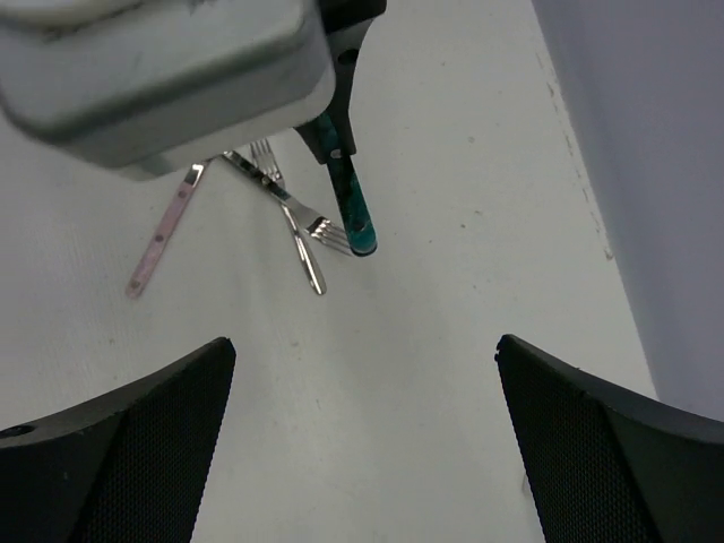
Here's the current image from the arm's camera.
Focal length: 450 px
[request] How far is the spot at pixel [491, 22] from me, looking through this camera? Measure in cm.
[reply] From where the picture was taken, the spot at pixel [491, 22] is about 56.6 centimetres away.
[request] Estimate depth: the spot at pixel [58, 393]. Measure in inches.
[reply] The spot at pixel [58, 393] appears at a camera distance of 14.6 inches.
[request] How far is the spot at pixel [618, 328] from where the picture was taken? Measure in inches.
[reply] The spot at pixel [618, 328] has a depth from the camera of 22.4 inches.
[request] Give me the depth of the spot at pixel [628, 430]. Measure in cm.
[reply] From the viewpoint of this photo, the spot at pixel [628, 430] is 7.3 centimetres away.
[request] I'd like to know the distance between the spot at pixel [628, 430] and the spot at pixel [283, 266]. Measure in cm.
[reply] The actual distance between the spot at pixel [628, 430] and the spot at pixel [283, 266] is close to 39.4 centimetres.
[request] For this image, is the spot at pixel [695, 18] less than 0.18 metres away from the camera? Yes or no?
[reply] no
